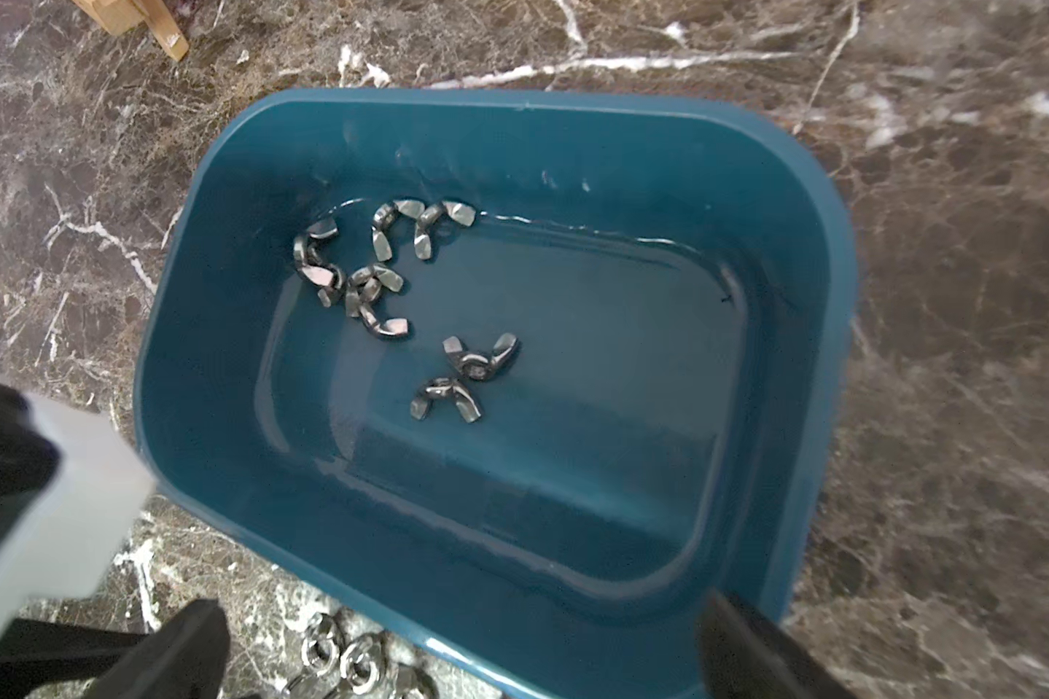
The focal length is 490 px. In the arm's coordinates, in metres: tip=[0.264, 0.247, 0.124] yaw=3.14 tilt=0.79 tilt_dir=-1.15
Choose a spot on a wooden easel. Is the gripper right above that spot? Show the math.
Wooden easel: pixel (116, 8)
Where the gripper would land: (563, 554)
Offset right in the image ≈ -0.247 m
Offset up in the image ≈ 0.286 m
Image right, in the arm's axes = (cos(yaw), sin(yaw)) = (cos(3.14), sin(3.14)) = (-1.000, 0.002)
Image up, in the arm's axes = (-sin(yaw), cos(yaw)) = (-0.002, -1.000)
Move = offset right · image right + offset up · image up = -0.247 · (-1.000, 0.002) + 0.286 · (-0.002, -1.000) = (0.246, -0.286) m
Target = tip + move = (0.264, 0.247) + (0.246, -0.286) = (0.510, -0.039) m
Length of the move = √(0.246² + (-0.286)²) = 0.377 m
Lined up (within 0.02 m)? 0.377 ≥ 0.02, so no
